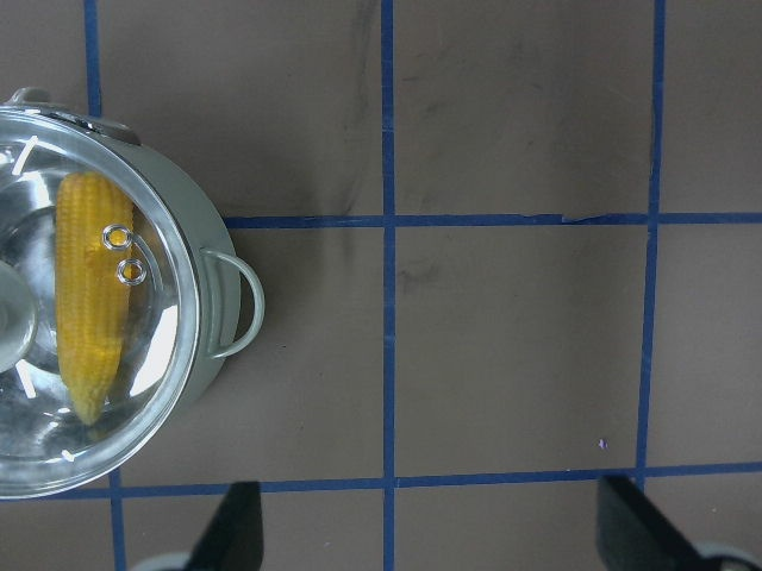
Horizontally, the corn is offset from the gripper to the left.
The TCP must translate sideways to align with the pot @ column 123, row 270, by 19.6 cm left.
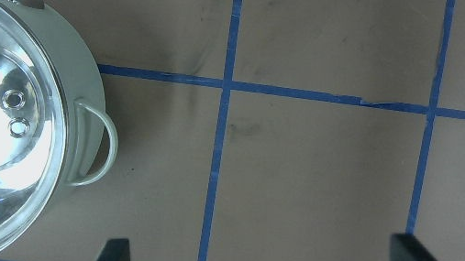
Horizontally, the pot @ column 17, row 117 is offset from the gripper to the left.
